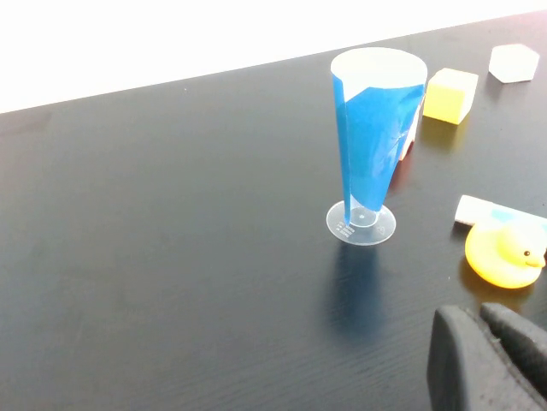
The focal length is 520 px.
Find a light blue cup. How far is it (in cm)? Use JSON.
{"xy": [379, 81], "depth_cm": 30.9}
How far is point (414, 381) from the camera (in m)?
0.293
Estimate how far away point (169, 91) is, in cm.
58.1
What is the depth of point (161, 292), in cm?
34.7
